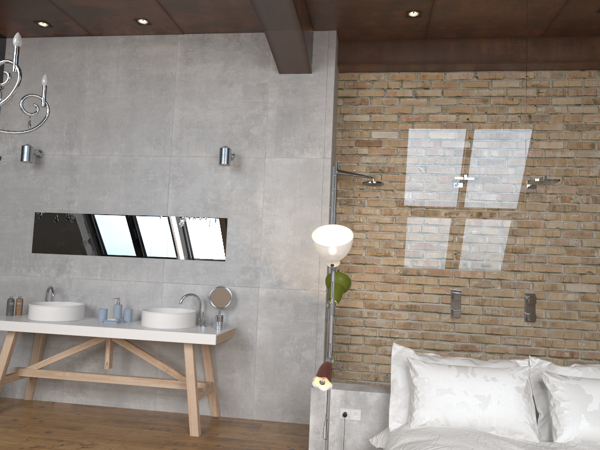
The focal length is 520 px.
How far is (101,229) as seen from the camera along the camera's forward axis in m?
4.69

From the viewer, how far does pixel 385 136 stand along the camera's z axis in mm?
3765

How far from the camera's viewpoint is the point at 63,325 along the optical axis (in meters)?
4.07

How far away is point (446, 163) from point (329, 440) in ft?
6.77

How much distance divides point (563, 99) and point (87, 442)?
4.11 m

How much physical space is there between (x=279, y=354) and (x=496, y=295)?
6.01 ft

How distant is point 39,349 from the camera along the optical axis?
4.62m

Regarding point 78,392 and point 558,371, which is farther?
point 78,392

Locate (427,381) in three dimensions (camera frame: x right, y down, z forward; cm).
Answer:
(75, 92, 305)

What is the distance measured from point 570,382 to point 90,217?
157 inches

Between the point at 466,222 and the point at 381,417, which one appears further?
the point at 466,222

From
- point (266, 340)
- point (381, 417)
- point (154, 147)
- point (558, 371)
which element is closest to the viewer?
point (558, 371)

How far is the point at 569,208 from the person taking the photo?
3.54 meters

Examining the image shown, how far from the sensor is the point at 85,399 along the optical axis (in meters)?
4.60

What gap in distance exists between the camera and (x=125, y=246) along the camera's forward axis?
15.2ft

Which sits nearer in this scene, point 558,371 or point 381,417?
point 558,371

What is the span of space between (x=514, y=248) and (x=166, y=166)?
9.72 feet

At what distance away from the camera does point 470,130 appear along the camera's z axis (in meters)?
3.68

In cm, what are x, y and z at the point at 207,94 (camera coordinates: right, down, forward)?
(-83, -117, 466)

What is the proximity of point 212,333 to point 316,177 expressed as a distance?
1.56 meters

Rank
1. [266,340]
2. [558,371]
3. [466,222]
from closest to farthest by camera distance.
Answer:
1. [558,371]
2. [466,222]
3. [266,340]

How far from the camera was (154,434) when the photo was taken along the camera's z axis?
153 inches

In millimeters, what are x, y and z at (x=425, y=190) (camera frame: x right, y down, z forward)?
(893, -244, 3693)
